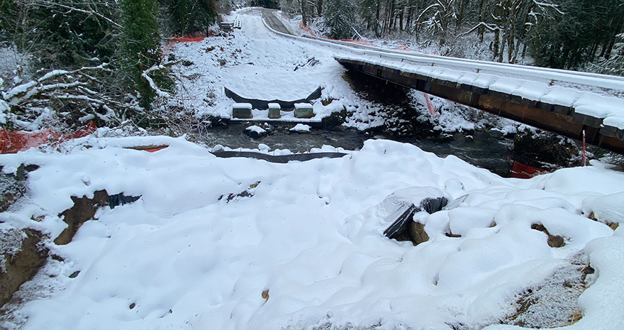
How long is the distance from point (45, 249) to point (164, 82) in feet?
33.2

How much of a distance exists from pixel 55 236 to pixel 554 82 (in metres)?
8.75

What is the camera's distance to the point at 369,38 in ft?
97.8

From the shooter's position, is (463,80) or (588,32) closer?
(463,80)

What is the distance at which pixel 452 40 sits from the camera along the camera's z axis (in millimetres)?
19516

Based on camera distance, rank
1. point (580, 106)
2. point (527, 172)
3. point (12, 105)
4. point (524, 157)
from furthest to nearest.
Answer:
point (524, 157)
point (527, 172)
point (12, 105)
point (580, 106)

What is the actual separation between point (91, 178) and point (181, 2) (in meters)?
18.7

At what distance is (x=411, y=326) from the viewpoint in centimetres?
187

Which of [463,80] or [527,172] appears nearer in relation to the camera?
[463,80]

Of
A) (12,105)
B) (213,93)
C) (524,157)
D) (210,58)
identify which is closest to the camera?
(12,105)

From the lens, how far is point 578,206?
111 inches

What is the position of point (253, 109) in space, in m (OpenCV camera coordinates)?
(-2.91, -2.75, 14.18)

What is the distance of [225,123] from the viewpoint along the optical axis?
43.6 feet

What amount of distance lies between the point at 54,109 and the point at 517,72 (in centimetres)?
1116

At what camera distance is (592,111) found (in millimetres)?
4699

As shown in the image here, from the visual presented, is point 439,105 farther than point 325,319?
Yes

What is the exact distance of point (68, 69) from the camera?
10.4 metres

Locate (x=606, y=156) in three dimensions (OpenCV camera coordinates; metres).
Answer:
(8.42, -0.24, 8.15)

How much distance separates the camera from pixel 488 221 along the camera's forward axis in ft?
9.95

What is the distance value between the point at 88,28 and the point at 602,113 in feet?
52.7

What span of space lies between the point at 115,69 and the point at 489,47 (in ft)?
83.1

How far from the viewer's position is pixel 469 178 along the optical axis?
5223 millimetres

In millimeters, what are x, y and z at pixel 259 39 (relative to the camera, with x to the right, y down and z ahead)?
(-4054, -9763, 22172)
